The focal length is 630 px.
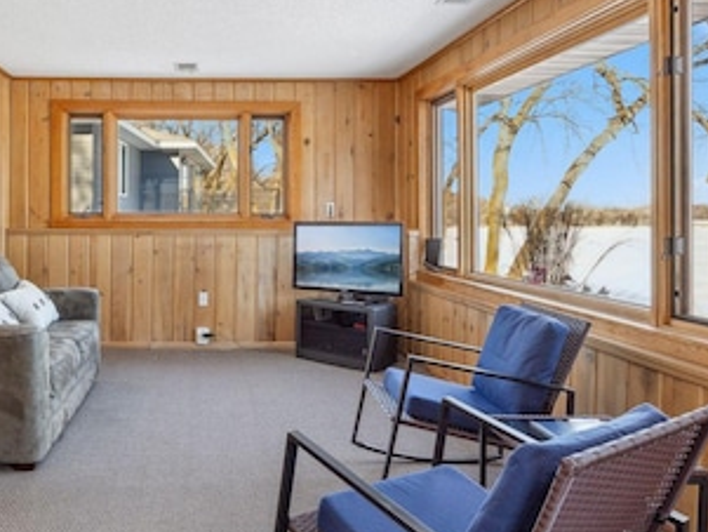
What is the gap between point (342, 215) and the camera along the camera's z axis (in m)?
5.79

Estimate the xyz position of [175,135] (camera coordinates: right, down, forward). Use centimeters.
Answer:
(-167, -121, 557)

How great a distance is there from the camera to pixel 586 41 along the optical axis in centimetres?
345

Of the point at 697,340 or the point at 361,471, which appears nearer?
the point at 697,340

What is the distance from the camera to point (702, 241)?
2802 millimetres

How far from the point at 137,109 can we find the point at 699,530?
15.9 ft

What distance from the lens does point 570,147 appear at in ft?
12.4

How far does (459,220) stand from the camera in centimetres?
476

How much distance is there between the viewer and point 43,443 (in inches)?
111

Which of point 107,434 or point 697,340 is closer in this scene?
point 697,340

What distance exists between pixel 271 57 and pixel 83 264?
2.41 m

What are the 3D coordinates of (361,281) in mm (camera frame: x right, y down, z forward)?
(8, 111, 5221)

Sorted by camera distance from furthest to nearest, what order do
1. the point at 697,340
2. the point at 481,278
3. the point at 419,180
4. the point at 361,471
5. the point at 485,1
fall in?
the point at 419,180 > the point at 481,278 > the point at 485,1 > the point at 361,471 > the point at 697,340

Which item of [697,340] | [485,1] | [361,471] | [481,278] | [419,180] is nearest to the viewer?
[697,340]

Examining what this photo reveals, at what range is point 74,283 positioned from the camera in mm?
5195

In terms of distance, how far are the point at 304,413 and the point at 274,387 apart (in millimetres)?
553

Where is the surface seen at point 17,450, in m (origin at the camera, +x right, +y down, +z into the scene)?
(-1.56, 0.86, 2.72)

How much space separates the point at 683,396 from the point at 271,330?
11.6ft

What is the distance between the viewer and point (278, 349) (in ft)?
18.2

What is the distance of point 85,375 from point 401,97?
3603 millimetres

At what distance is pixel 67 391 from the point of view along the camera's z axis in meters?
3.20

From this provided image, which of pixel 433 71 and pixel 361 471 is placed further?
pixel 433 71

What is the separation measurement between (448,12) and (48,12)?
2.43 meters
